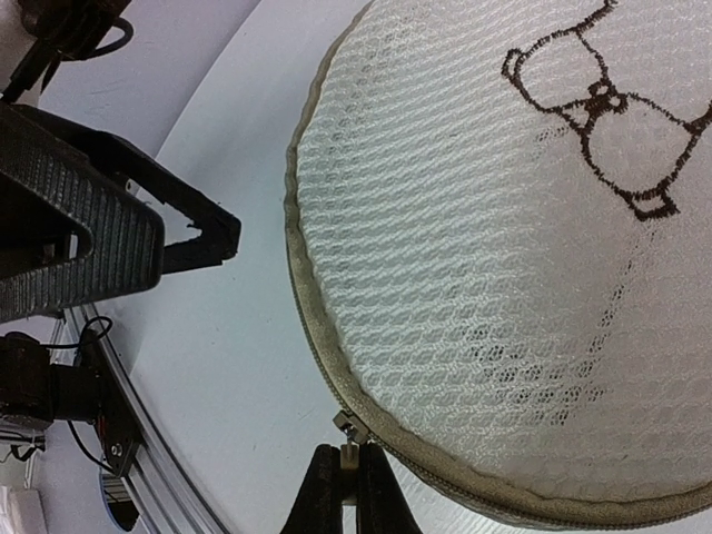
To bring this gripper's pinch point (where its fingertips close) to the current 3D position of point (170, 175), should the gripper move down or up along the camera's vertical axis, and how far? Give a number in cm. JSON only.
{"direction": "up", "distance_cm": 8.6}

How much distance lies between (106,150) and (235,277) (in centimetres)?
18.8

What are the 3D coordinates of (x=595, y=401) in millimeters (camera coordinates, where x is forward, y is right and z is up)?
(137, 109, -59)

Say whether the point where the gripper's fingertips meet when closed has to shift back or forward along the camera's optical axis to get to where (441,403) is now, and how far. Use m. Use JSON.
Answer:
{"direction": "forward", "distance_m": 0.086}

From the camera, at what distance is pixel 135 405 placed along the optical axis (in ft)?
1.10

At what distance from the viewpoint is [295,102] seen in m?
0.33

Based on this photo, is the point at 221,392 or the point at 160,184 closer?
the point at 160,184

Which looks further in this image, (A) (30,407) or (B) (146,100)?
(B) (146,100)

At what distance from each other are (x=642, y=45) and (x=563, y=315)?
185 mm

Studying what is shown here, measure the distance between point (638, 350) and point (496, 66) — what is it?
7.76 inches

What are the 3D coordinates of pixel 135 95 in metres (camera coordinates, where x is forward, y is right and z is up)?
(0.416, -0.281, 0.228)

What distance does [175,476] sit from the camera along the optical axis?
279 millimetres

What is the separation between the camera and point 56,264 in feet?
0.21

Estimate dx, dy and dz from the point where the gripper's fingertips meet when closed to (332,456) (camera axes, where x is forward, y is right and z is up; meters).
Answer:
(-0.010, -0.004, 0.006)

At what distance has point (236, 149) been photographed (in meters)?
0.36

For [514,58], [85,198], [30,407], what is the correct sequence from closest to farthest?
[85,198], [514,58], [30,407]

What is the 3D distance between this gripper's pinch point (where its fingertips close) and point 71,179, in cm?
9.4

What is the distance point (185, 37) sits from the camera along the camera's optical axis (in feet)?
1.39

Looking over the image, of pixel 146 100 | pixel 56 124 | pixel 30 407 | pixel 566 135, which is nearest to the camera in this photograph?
pixel 56 124

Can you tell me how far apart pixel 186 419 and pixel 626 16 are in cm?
46.3

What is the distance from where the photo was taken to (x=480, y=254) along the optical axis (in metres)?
0.20

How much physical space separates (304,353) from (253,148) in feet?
0.67

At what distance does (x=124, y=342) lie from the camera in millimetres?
388

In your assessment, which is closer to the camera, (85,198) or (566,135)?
(85,198)

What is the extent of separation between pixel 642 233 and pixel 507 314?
0.08 meters

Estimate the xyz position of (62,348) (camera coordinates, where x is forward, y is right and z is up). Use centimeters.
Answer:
(42.0, -39.5, -11.2)

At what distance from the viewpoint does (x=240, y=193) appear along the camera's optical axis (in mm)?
335
